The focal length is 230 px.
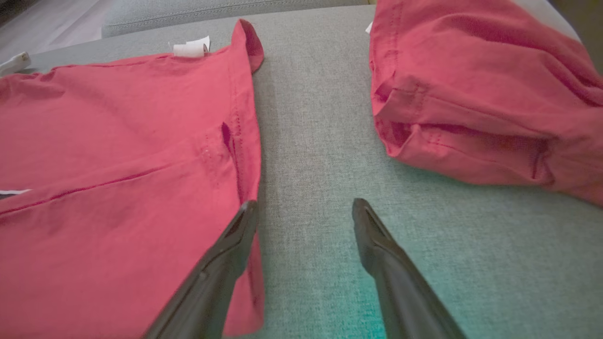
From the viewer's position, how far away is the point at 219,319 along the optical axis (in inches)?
2.58

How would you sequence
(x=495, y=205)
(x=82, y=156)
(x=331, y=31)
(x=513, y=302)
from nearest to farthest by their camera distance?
(x=513, y=302)
(x=495, y=205)
(x=82, y=156)
(x=331, y=31)

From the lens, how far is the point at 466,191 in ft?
0.428

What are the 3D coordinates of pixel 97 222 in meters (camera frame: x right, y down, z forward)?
(-0.110, 0.019, 0.122)

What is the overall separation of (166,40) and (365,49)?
21.4cm

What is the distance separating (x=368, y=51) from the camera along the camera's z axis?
0.690 ft

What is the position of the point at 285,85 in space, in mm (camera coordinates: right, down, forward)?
(-13, -82, 185)

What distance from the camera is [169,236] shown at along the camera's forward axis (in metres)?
0.116

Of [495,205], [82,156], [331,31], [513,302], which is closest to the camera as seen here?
[513,302]

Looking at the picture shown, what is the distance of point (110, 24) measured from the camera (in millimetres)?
428

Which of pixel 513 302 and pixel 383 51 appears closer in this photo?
pixel 513 302

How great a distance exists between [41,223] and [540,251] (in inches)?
10.59

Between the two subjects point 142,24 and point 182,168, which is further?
point 142,24

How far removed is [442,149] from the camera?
11.9cm

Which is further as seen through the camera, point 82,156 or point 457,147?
point 82,156

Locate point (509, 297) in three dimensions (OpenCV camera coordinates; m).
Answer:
(0.097, 0.051, 0.104)

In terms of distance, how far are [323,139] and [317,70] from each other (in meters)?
0.078

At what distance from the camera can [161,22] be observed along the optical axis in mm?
419

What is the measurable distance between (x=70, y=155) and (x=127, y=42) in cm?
18.6

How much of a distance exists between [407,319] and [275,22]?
0.308 metres

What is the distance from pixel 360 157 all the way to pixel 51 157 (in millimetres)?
210

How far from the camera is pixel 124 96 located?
17.8 centimetres

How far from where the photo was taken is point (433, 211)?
0.125 metres
